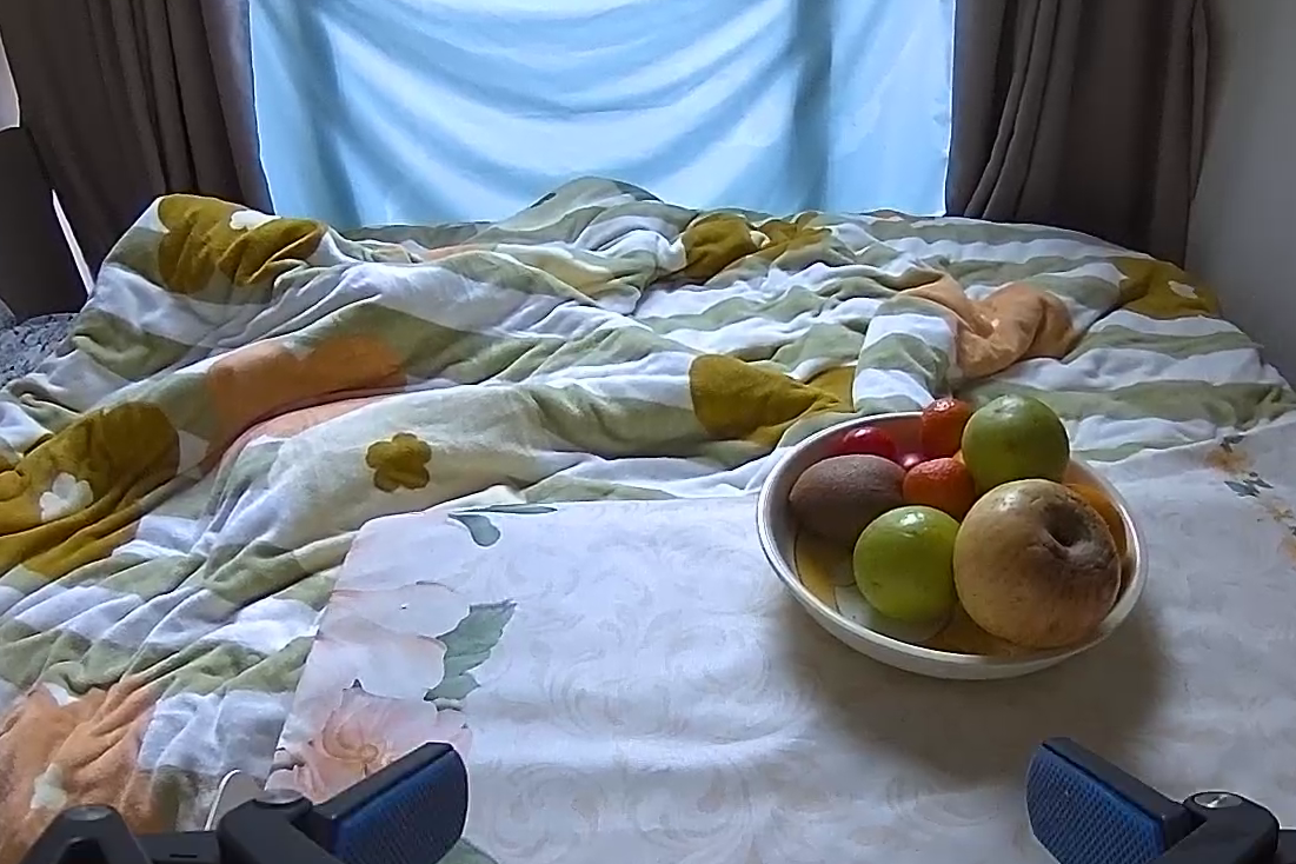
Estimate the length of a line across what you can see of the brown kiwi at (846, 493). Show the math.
Physical size ≈ 5.5 cm
Opposite edges: (803, 528), (887, 460)
Apparent size = √((887 − 803)² + (528 − 460)²) = 108 px
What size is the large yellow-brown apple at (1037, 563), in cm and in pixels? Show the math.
Physical size ≈ 6.9 cm
Opposite edges: (1037, 479), (1037, 648)
Apparent size = 648 − 479 = 169 px
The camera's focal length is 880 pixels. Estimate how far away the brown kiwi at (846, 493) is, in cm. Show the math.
Depth = focal length × physical size / apparent size = 880 × 5.5 / 108 = 44.8 cm
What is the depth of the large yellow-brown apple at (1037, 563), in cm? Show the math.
Depth = focal length × physical size / apparent size = 880 × 6.9 / 169 = 35.9 cm
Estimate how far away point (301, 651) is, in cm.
64.0
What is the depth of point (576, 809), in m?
0.341
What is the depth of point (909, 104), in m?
1.490
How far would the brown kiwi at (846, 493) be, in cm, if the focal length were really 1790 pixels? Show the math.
Depth = focal length × physical size / apparent size = 1790 × 5.5 / 108 = 91.2 cm
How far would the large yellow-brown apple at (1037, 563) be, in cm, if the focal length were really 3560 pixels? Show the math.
Depth = focal length × physical size / apparent size = 3560 × 6.9 / 169 = 145.3 cm
